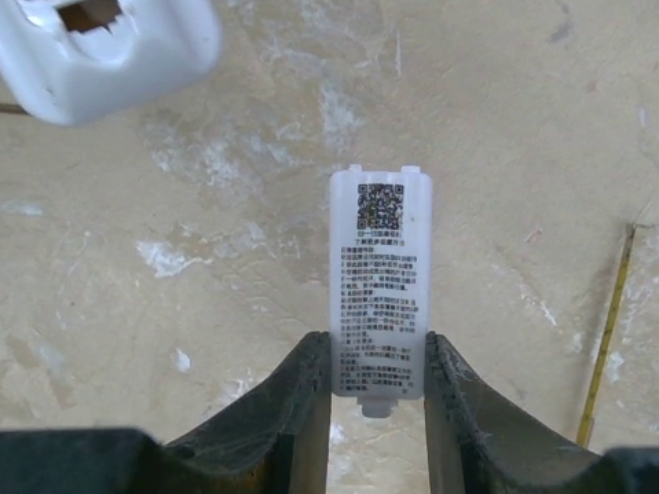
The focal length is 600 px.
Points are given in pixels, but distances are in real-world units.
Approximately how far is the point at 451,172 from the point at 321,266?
0.073 metres

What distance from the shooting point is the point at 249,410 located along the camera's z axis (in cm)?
9.3

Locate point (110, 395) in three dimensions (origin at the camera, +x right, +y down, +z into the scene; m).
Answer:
(-0.099, 0.068, 0.283)

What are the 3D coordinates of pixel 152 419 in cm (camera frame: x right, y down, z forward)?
(-8.0, 7.9, 28.2)

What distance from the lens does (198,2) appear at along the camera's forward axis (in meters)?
0.136

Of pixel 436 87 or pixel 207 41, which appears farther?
pixel 436 87

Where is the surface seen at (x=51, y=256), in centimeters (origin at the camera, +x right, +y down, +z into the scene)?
(-12.5, 0.4, 28.3)

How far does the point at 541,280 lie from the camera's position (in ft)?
0.866

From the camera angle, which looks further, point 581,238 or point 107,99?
point 581,238

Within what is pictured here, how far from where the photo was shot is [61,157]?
0.281 metres

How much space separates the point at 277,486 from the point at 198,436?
2.0 cm

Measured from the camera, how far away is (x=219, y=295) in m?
0.277

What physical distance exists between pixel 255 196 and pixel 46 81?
0.472ft

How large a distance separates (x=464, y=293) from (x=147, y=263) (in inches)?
5.67

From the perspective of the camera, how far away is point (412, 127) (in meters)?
0.266

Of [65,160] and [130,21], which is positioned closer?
[130,21]

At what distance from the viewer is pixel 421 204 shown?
0.134 meters

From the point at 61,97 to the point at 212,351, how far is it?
6.46 inches

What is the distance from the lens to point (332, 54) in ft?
0.880

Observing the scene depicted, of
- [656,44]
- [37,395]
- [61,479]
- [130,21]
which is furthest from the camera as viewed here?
[37,395]

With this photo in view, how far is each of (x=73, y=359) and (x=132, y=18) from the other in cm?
19.7

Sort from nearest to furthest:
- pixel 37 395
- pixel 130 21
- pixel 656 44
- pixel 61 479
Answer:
pixel 61 479 → pixel 130 21 → pixel 656 44 → pixel 37 395

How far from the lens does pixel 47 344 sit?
0.934 ft
